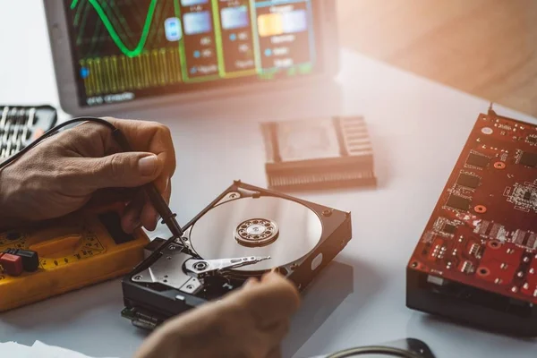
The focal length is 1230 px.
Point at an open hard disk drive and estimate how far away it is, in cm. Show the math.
Position in the image: (234, 251)
Endpoints: (123, 294), (347, 212)
Apparent size = √((347 - 123)² + (294 - 212)²) = 239 px
True size ≈ 16.7 cm
Distance from the camera = focal length × true size / apparent size = 1230 × 16.7 / 239 = 85.9 cm
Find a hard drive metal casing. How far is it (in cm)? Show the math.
Position in the image: (177, 301)
Endpoints: (125, 304), (349, 220)
Apparent size = √((349 - 125)² + (304 - 220)²) = 239 px
True size ≈ 16.3 cm
Distance from the camera = focal length × true size / apparent size = 1230 × 16.3 / 239 = 83.9 cm
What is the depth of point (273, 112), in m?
1.098
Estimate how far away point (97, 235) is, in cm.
89.9
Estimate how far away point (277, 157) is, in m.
0.991
